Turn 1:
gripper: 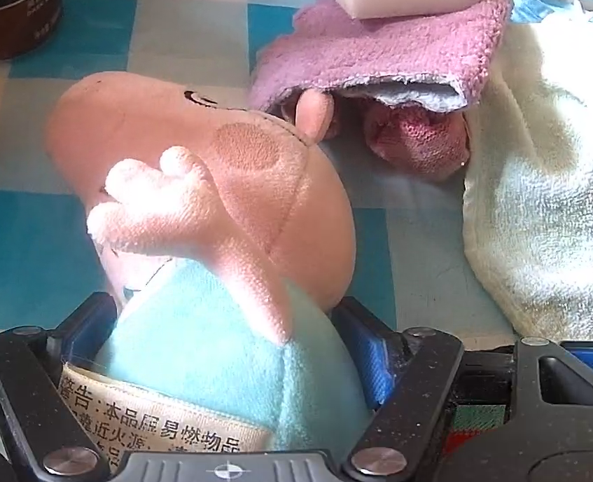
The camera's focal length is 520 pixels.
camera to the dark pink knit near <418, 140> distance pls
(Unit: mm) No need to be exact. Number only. 188
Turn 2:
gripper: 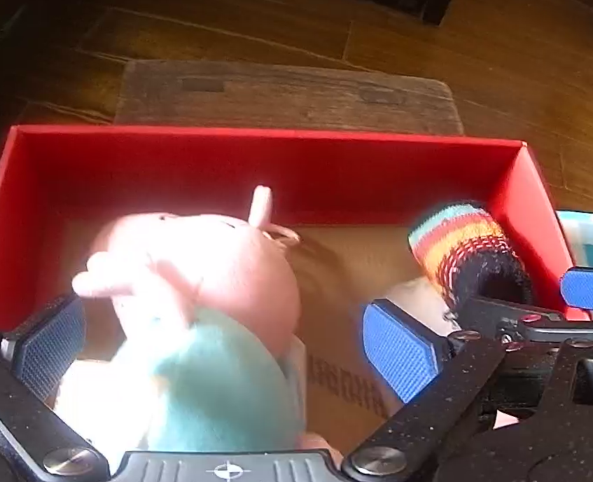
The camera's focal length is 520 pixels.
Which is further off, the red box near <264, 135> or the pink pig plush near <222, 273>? red box
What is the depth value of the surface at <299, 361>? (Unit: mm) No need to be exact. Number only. 244
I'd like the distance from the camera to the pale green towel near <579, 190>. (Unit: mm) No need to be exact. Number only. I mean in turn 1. 194
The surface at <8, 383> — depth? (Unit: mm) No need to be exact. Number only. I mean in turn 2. 77
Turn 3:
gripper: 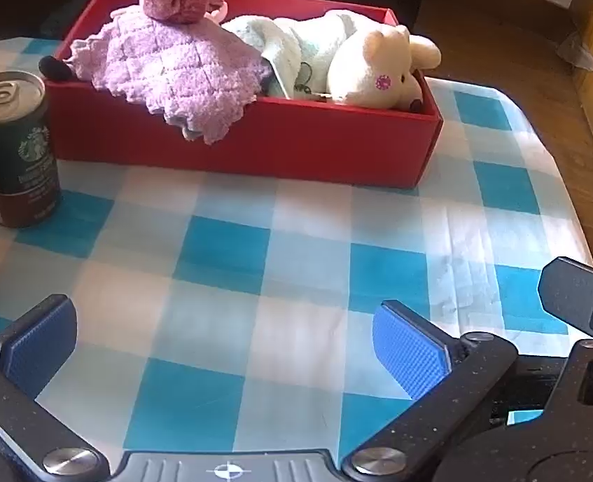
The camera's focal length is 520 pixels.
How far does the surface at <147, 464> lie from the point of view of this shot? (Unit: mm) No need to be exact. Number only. 62
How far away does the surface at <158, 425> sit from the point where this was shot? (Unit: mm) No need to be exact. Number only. 258
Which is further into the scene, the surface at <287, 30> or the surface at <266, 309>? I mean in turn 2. surface at <287, 30>
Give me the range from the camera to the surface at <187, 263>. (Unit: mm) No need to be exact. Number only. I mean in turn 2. 202
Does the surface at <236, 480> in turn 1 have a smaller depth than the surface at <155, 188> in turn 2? yep
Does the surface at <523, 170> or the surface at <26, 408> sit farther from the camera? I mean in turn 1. surface at <523, 170>
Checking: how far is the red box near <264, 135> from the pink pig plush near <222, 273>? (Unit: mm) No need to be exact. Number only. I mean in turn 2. 81
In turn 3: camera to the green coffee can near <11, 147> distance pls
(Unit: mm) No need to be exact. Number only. 264
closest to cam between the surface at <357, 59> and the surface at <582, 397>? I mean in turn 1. surface at <582, 397>
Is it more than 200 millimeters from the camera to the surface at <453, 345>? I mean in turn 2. nope
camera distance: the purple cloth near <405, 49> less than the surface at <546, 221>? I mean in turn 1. yep
